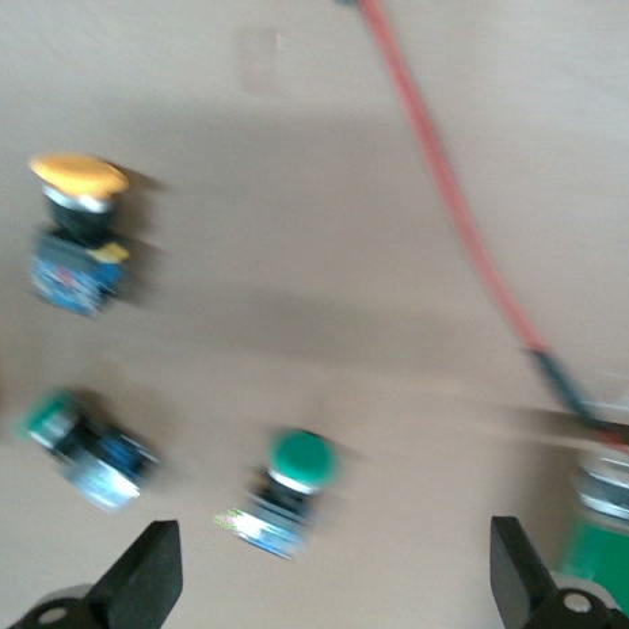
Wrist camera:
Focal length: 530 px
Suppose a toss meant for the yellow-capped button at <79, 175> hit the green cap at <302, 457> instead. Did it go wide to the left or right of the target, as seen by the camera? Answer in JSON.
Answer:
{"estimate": "right"}
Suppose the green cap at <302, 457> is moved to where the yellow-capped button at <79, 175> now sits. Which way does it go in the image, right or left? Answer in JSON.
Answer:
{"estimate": "left"}
